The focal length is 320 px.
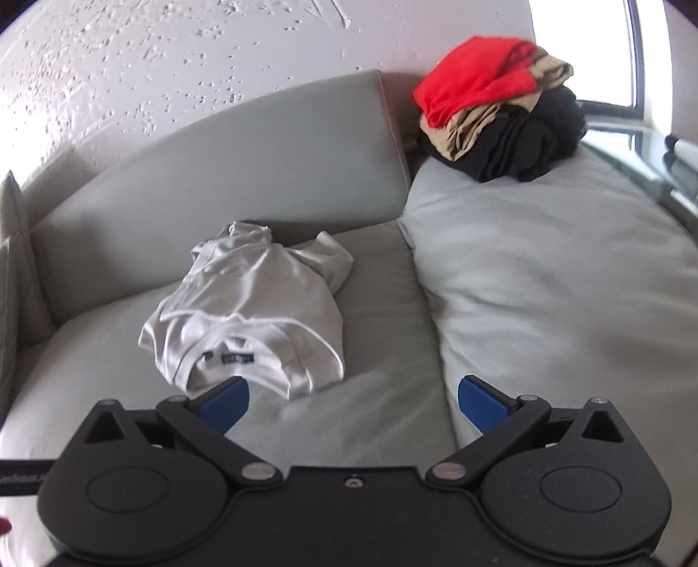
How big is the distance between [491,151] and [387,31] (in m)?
0.340

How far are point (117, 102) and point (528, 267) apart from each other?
2.624 ft

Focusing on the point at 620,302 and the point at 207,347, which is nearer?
the point at 620,302

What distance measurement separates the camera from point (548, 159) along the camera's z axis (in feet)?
0.955

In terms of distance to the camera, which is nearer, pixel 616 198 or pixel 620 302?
pixel 620 302

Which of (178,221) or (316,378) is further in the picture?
(178,221)

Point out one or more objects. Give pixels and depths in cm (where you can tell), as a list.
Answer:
- pale cushion (567, 284): 21.2 cm
- seat (384, 419): 23.6 cm
- window (585, 52)

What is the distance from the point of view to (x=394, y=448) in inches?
8.40

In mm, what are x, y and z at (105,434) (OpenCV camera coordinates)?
(-68, 36, 64)

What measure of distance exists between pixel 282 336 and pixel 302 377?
3.9 centimetres

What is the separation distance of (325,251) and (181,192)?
0.985 feet

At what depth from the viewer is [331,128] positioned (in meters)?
0.442

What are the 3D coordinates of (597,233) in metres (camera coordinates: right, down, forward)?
(0.213, -0.060, 0.222)

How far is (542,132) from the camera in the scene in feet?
0.916

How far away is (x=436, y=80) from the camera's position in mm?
377

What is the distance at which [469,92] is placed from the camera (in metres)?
0.333

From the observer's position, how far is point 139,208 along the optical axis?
0.486 m

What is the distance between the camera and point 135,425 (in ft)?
0.210
